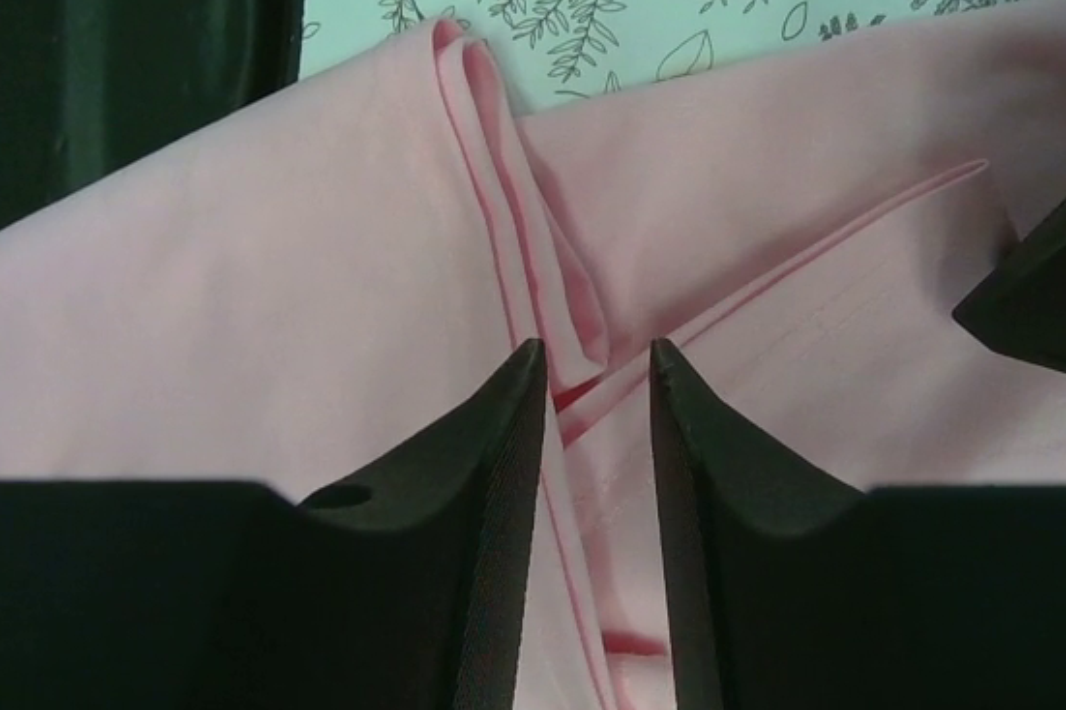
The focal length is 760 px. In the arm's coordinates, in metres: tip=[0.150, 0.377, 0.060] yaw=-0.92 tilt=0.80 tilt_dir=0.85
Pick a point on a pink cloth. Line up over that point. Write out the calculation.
Pink cloth: at (277, 295)
Going straight down, the gripper lands at: (635, 319)
Gap right in the image: about -0.100 m
Gap up in the image: about 0.004 m
Image right, in the arm's axes = (cos(yaw), sin(yaw)) = (cos(-0.92), sin(-0.92)) = (0.606, -0.796)
Image up, in the arm's axes = (-sin(yaw), cos(yaw)) = (0.796, 0.606)
Move = gap right * image right + gap up * image up = -0.100 * (0.606, -0.796) + 0.004 * (0.796, 0.606) = (-0.057, 0.082) m
New position = tip + move = (0.150, 0.377) + (-0.057, 0.082) = (0.093, 0.459) m
Length of the move = sqrt((-0.057)^2 + 0.082^2) = 0.100 m
Lined up to begin with (within 0.02 m)? 0.100 >= 0.02, so no
